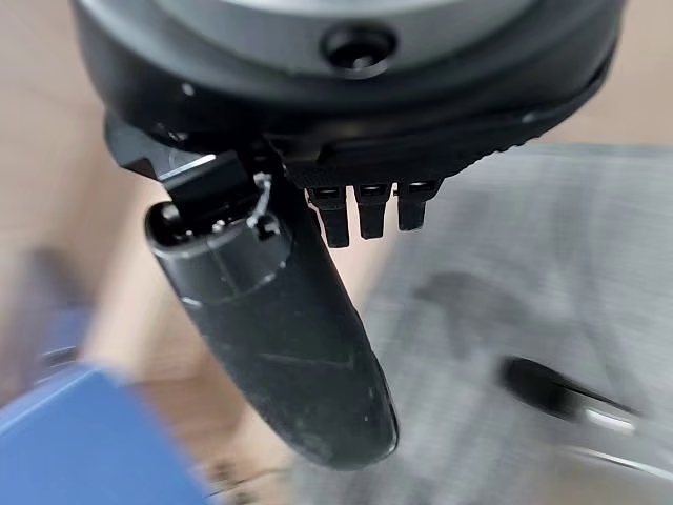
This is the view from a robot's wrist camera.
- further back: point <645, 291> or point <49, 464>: Point <645, 291>
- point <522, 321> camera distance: 52.4 centimetres
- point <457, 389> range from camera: 55.7 centimetres
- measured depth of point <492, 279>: 55.9 centimetres
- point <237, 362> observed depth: 6.4 centimetres
